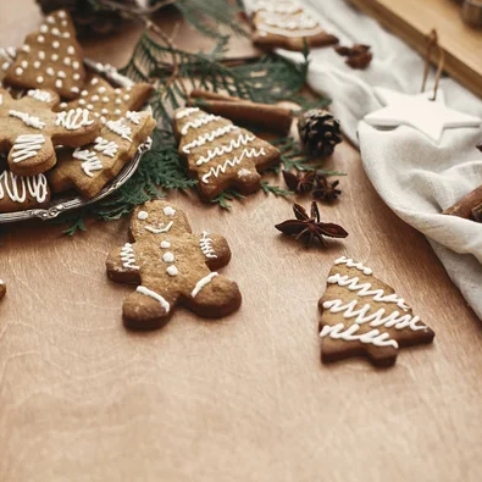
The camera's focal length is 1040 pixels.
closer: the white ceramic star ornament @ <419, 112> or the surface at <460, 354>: surface at <460, 354>
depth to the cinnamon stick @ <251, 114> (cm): 79
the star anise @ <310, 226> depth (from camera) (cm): 70
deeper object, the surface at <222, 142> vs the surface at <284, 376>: surface at <222, 142>
